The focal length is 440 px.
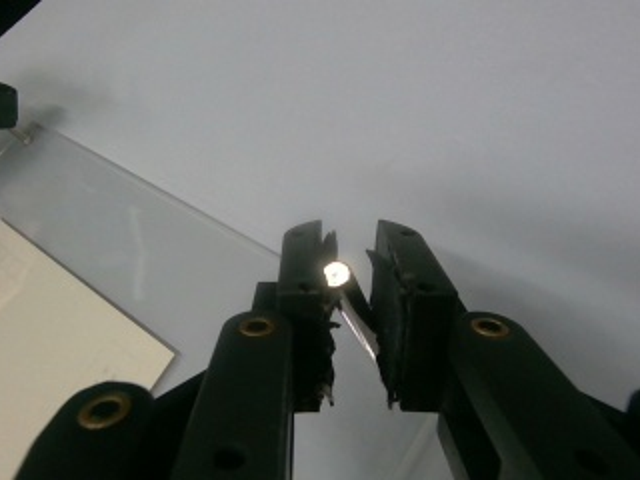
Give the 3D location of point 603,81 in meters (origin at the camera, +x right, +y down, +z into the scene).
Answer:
(0.108, -0.061, 0.169)

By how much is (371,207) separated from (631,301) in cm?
8.9

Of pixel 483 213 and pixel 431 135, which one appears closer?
pixel 483 213

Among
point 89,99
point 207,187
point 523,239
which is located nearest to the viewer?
point 523,239

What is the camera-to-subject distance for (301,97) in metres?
0.227

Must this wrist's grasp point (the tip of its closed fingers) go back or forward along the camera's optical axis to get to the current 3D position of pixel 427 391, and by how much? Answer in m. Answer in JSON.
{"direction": "back", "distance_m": 0.034}

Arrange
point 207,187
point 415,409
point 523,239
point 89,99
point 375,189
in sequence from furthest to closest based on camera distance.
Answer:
point 89,99 → point 207,187 → point 375,189 → point 523,239 → point 415,409

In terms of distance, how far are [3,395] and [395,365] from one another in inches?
7.63

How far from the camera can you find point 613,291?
0.129 meters

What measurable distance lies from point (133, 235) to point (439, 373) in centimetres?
18.1

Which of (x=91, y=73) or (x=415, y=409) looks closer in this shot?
(x=415, y=409)

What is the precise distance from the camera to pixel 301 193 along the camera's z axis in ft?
0.627

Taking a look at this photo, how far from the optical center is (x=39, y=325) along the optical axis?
0.668 ft

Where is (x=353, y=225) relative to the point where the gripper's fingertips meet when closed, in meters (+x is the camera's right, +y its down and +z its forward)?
(0.008, -0.012, 0.060)

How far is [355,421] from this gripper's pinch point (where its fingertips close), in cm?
5.4

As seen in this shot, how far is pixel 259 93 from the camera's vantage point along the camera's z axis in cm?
24.2

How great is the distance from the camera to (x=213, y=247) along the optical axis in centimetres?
19.2

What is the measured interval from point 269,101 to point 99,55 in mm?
207

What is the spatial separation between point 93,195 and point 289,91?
12.7 centimetres

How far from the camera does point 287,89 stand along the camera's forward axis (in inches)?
9.25

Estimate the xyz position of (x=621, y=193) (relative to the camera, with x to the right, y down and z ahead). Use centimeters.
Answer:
(9.7, -1.5, 14.3)

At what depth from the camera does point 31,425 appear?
0.571 feet

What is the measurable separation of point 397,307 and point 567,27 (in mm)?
177

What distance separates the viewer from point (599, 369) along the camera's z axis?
120 mm

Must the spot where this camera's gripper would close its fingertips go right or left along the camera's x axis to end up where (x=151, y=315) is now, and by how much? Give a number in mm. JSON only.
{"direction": "left", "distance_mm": 77}

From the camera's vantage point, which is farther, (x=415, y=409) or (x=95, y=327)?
(x=95, y=327)

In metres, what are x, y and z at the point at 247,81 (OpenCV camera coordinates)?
(-0.043, -0.093, 0.253)
